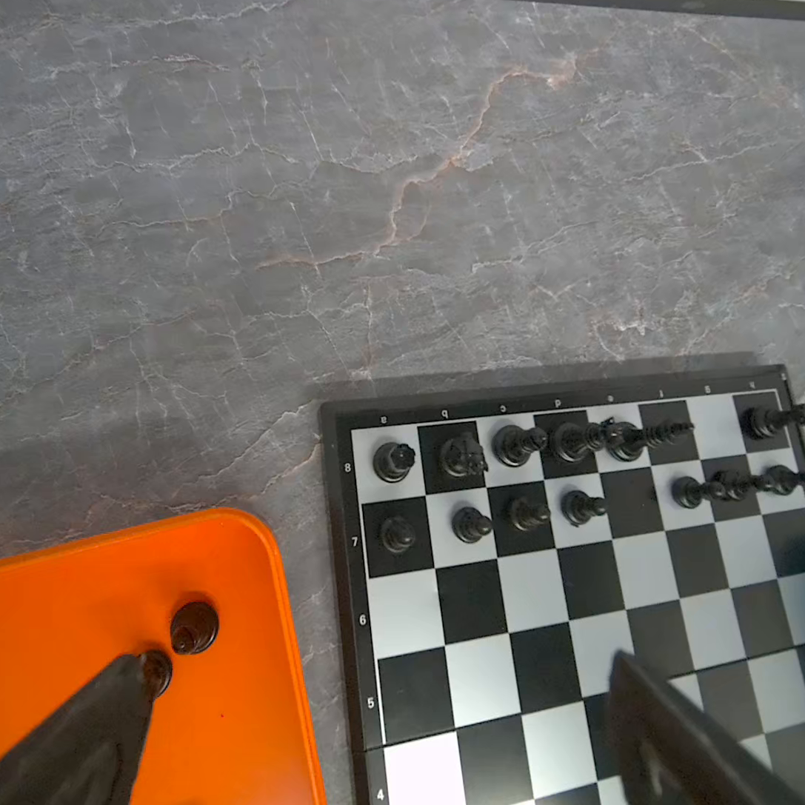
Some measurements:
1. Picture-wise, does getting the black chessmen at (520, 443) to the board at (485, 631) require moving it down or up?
Down
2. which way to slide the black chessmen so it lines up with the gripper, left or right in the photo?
Left
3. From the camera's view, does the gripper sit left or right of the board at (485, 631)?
Left
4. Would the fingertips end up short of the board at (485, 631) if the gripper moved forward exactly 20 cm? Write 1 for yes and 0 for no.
0
